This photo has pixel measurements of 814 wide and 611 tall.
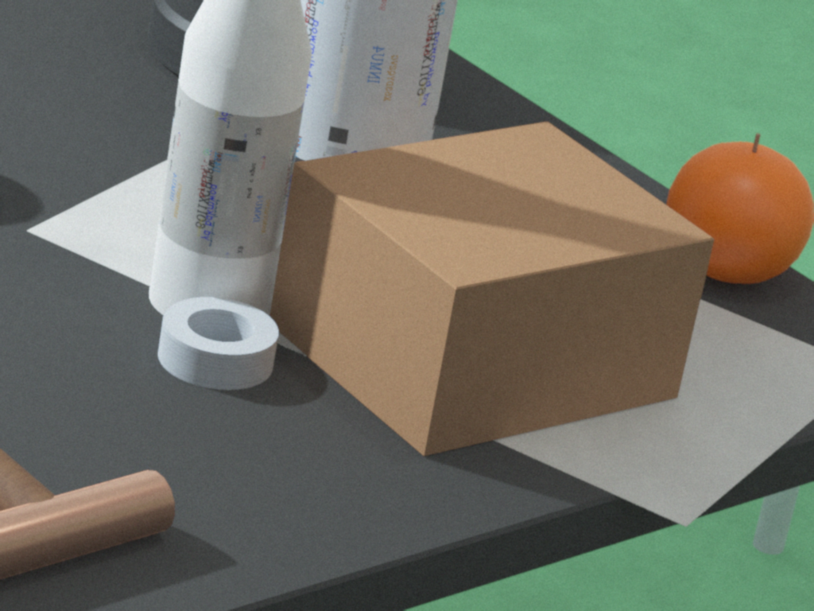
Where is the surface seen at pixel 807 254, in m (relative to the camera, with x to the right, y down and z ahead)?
(0.422, -0.053, 3.385)

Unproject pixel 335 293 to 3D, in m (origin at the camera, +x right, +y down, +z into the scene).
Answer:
(-0.033, -0.005, 1.510)

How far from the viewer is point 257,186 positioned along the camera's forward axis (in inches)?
59.61

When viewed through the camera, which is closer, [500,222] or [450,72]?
[500,222]

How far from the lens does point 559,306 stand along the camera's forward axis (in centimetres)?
147.9

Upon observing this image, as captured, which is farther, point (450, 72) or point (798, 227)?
point (450, 72)

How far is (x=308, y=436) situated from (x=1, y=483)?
0.575ft

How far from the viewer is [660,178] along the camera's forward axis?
3.494m

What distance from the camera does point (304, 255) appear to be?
60.10 inches

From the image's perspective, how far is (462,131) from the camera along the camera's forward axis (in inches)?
70.78

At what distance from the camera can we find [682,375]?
1556 millimetres

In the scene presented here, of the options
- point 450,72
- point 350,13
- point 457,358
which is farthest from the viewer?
point 450,72

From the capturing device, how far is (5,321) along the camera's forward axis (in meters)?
1.523

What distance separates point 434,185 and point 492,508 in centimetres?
16.9

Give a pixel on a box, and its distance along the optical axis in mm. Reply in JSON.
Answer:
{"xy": [487, 284], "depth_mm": 1444}

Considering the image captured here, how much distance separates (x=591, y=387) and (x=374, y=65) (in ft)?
0.685

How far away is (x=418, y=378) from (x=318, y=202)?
104 millimetres

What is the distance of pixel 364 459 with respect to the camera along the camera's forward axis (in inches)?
57.63
